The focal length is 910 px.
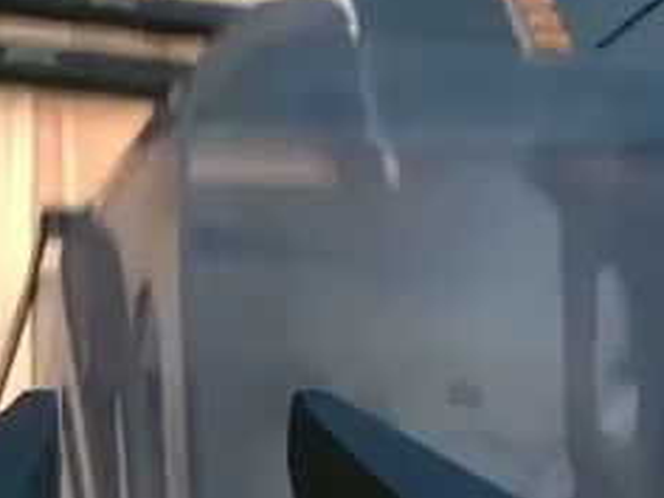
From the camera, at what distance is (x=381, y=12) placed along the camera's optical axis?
2.115 meters

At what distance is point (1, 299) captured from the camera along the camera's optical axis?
0.415 metres

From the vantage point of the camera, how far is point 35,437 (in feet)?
0.281

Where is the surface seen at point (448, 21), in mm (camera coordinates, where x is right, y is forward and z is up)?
(244, 2183, 511)

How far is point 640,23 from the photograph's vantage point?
240.6cm

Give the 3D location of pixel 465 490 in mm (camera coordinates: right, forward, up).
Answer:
(11, 83, -21)

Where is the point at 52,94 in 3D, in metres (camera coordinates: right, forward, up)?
(-0.156, 0.496, 0.088)

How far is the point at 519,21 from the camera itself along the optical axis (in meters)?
2.279

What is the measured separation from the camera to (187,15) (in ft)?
1.795

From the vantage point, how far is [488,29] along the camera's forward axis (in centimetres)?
222.1

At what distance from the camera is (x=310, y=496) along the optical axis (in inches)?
3.92

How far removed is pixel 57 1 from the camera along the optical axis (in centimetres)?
51.3
